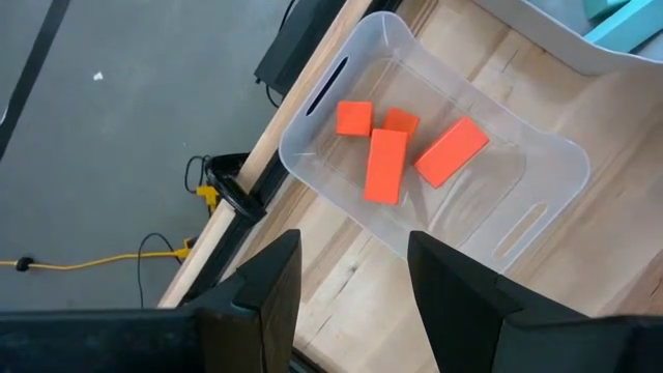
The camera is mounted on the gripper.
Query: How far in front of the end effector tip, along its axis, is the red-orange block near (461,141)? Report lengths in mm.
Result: 183
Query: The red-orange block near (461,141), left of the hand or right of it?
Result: right
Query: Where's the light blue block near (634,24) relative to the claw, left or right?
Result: right
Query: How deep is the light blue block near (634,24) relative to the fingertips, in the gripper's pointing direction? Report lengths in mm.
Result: 179
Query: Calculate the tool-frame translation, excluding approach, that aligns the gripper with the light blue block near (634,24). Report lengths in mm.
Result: right by 213 / up by 86
